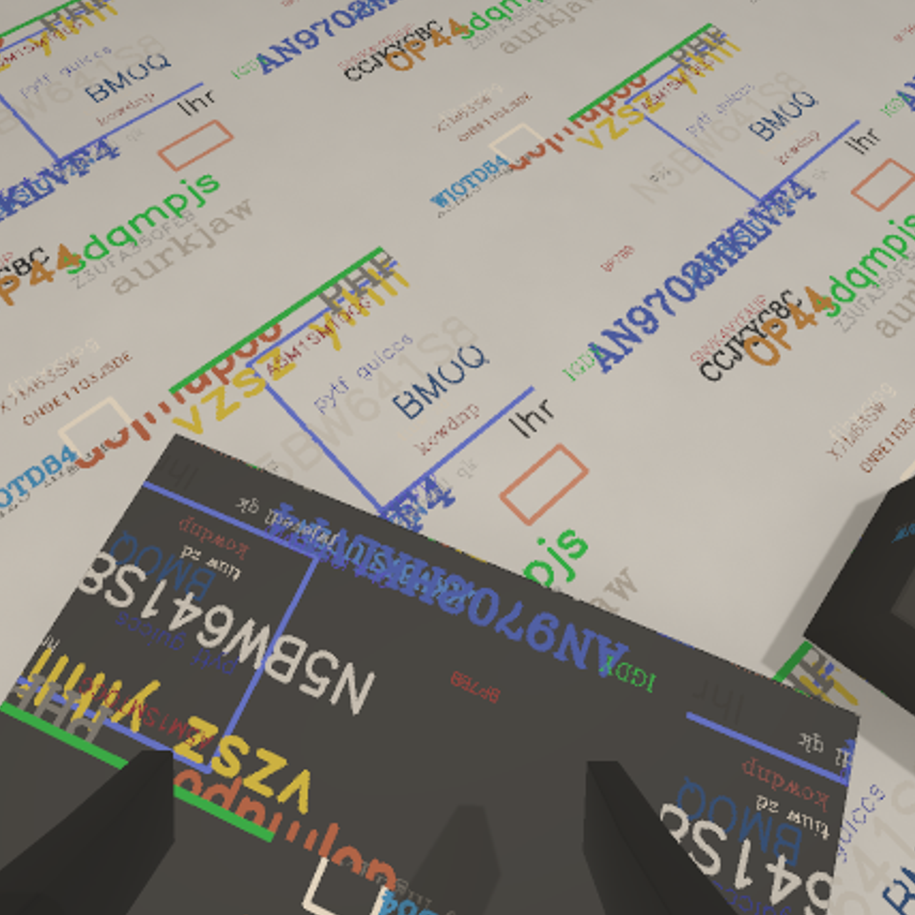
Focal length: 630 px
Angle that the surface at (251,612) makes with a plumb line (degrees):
90°
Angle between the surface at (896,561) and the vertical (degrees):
0°
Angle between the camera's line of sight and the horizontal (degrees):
65°
